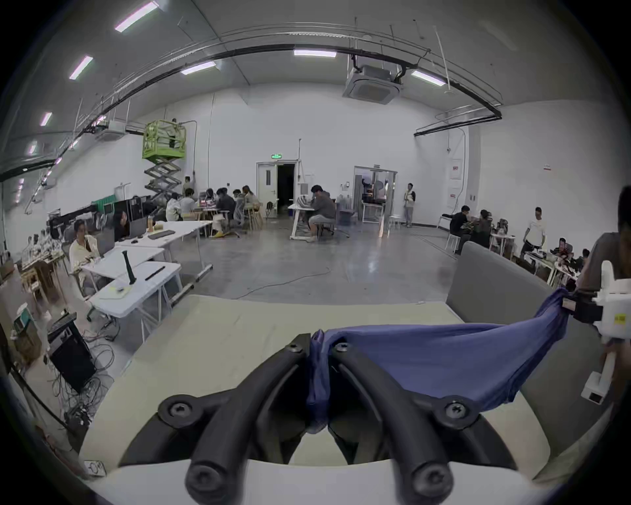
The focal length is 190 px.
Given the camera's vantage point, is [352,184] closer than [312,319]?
No

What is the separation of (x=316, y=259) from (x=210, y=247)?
2.23 metres

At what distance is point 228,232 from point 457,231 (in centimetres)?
567.1

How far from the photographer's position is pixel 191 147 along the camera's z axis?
17.485 feet

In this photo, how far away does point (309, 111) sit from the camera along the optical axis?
17.417 ft

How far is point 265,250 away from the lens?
3.54 metres

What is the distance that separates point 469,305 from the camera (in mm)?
912

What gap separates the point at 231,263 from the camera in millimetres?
2847

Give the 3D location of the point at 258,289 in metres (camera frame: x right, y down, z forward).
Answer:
(-0.692, 0.443, 2.174)

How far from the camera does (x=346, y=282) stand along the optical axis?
97.65 inches

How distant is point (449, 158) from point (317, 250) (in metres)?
7.00

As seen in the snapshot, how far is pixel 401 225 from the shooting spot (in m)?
6.75

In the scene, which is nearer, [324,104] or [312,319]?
[312,319]

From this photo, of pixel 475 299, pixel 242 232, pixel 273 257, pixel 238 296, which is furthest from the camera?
pixel 242 232

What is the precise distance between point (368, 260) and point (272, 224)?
3.47m

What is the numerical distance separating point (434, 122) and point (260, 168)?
713.7 cm

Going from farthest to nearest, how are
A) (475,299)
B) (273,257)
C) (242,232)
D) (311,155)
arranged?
(311,155)
(242,232)
(273,257)
(475,299)

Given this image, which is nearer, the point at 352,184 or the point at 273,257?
the point at 273,257

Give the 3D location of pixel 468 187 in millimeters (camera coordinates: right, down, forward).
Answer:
(5616, -2424, 5130)

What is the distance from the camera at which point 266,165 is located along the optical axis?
19.590 ft

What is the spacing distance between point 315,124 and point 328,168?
166.9 cm

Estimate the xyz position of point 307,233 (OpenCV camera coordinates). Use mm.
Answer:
(-196, -449, 4321)

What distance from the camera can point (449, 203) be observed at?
618.9 cm
